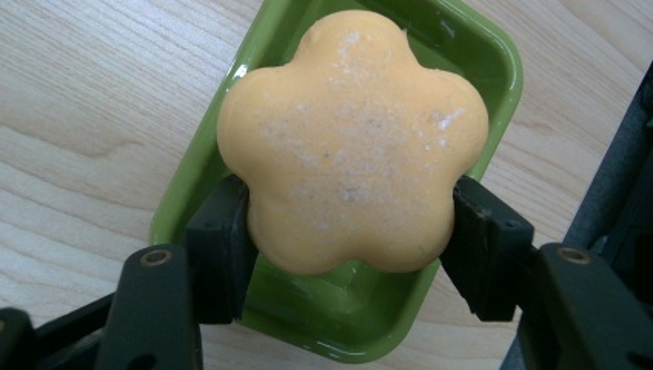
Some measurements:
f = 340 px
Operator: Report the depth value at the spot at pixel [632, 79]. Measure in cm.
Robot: about 17.8 cm
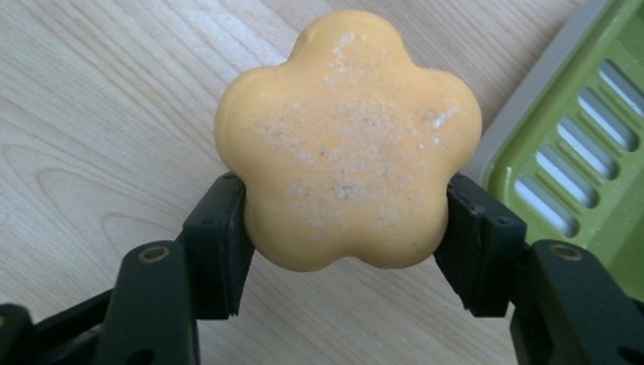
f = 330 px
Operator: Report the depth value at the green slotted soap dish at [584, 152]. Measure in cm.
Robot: about 15.9 cm
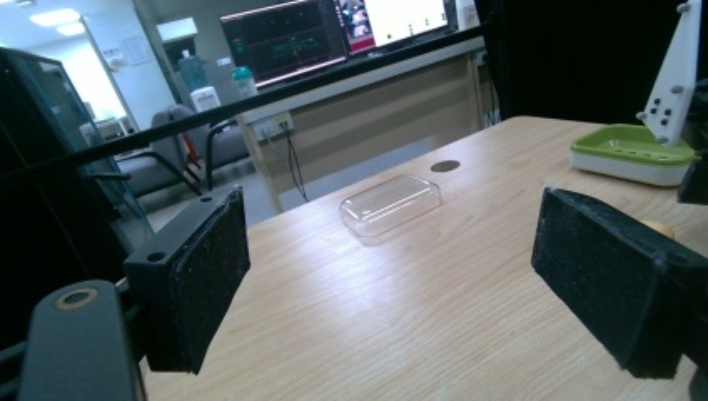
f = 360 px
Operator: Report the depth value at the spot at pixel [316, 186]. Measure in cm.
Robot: about 145.3 cm
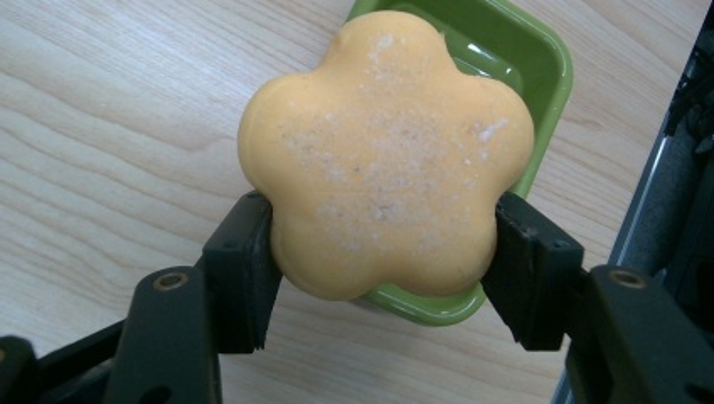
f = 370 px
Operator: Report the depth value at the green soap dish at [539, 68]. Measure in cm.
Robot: about 15.9 cm
